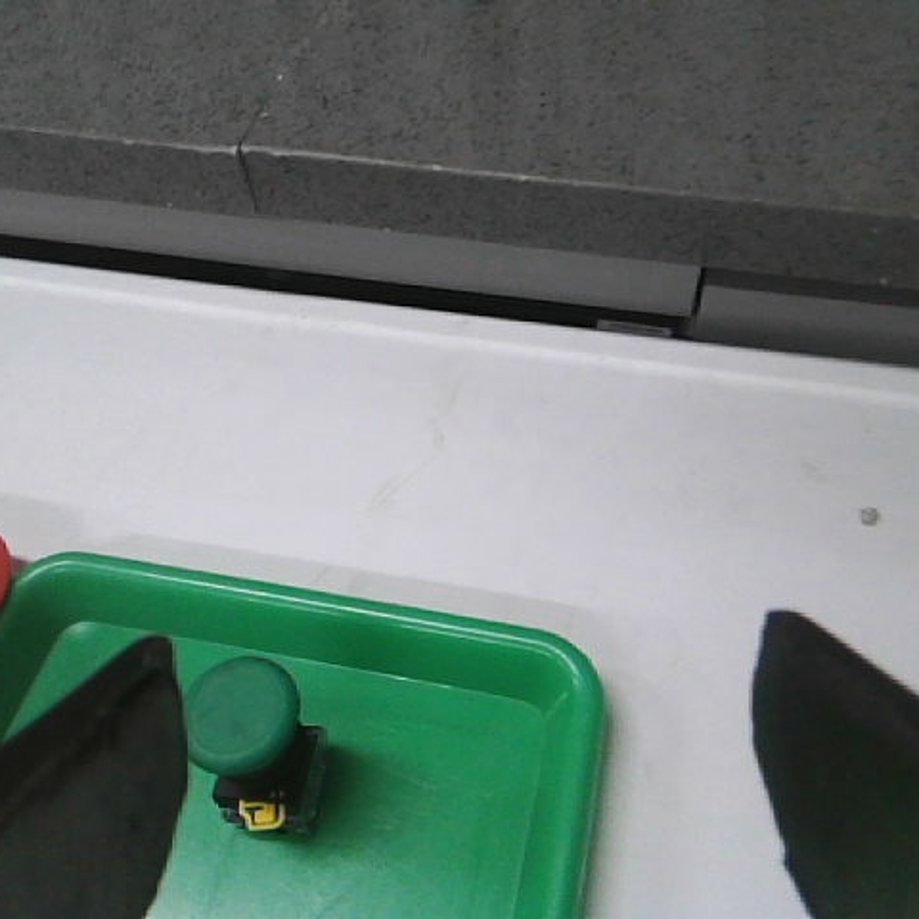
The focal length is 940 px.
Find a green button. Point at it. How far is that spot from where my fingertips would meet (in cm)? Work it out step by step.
Where the fingertips would meet: pixel (481, 696), depth ≈ 11.7 cm
Green button: pixel (244, 703), depth ≈ 29.9 cm
Forward = object depth − fingertip depth = 29.9 − 11.7 = 18.2 cm
Right of the fingertips ≈ -7.0 cm
Down from the fingertips ≈ 5.2 cm
Straight-line distance = √(forward² + right² + down²) = √(18.2² + (-7.0)² + 5.2²) = 20.2 cm
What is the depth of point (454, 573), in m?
0.413
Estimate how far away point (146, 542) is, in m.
0.433
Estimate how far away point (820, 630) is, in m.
0.108
